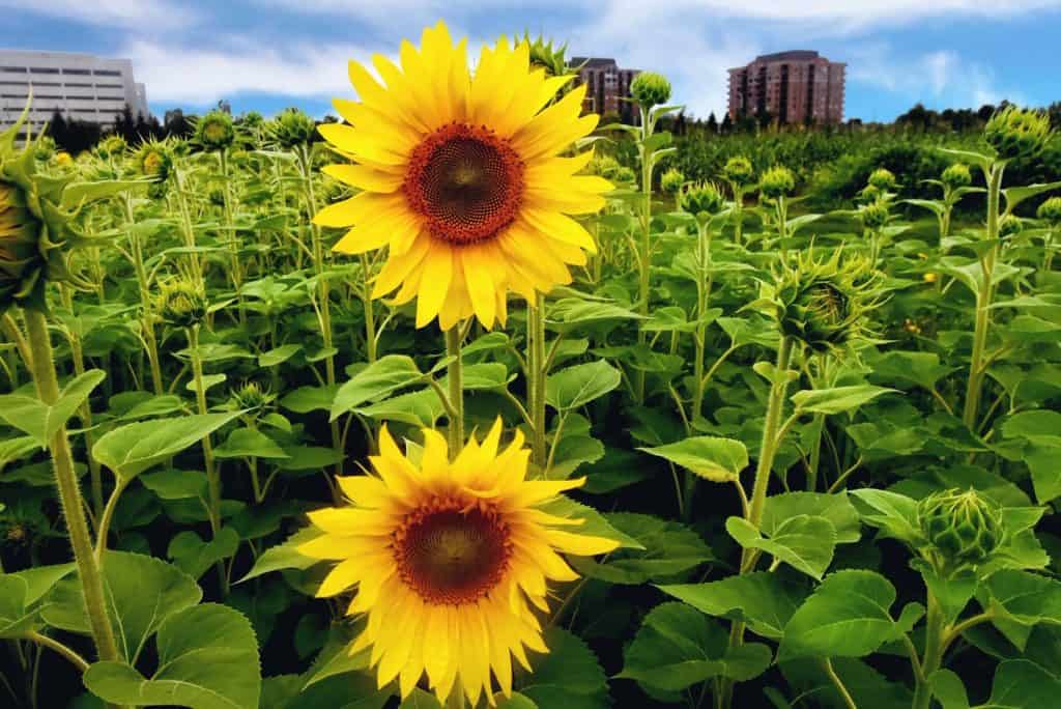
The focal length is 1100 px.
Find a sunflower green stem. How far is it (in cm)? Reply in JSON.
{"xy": [72, 488], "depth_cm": 73.5}
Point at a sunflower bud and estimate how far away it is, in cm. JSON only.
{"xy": [824, 301], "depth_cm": 85.0}
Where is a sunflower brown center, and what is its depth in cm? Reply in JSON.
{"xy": [465, 182], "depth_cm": 79.1}
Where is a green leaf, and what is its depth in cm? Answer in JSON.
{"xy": [127, 600], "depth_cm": 84.5}
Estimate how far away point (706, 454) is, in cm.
88.8
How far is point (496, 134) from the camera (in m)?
0.79
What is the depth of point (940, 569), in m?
0.77
